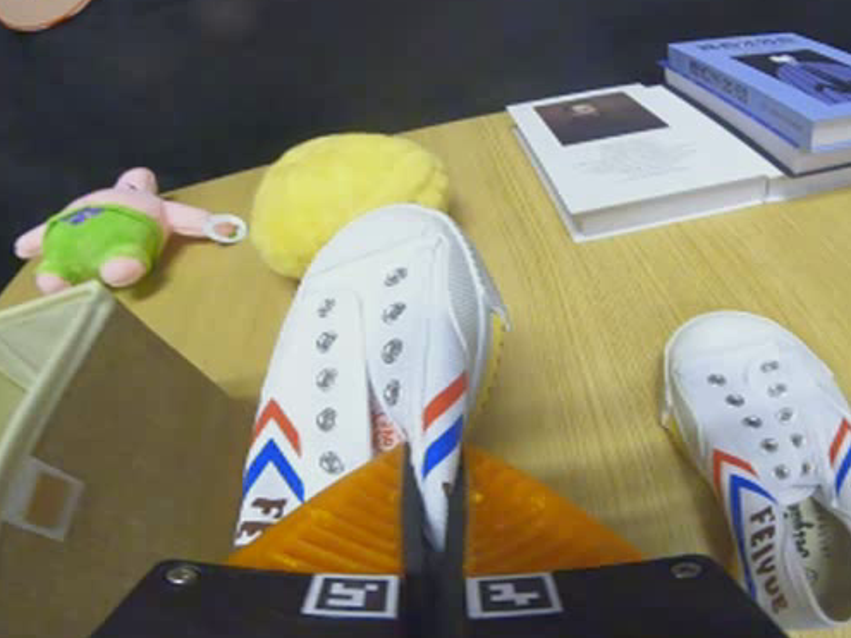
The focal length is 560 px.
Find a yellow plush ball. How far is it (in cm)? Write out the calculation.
Location: (348, 172)
Edge pixels: (252, 233), (426, 151)
Size in pixels = √((426 - 252)² + (233 - 151)²) = 192 px
Real size ≈ 15.1 cm
Depth = focal length · real size / size in pixels = 560 · 15.1 / 192 = 44.0 cm
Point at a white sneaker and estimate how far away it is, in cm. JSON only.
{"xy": [753, 410], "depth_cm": 22.1}
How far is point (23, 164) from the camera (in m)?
0.779
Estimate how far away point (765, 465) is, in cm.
19.5
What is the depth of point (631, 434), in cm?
27.1
